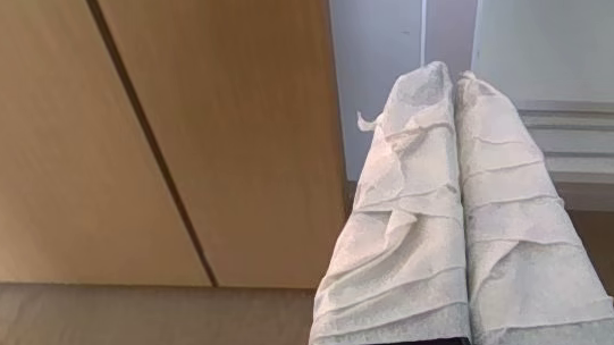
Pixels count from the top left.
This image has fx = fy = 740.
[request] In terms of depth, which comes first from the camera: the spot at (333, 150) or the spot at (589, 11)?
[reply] The spot at (333, 150)
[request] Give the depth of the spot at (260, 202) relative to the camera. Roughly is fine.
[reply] 71cm
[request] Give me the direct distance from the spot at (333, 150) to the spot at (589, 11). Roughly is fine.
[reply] 53cm
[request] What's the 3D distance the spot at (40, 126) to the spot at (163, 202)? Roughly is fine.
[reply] 14cm
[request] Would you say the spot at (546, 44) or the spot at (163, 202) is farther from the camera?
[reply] The spot at (546, 44)
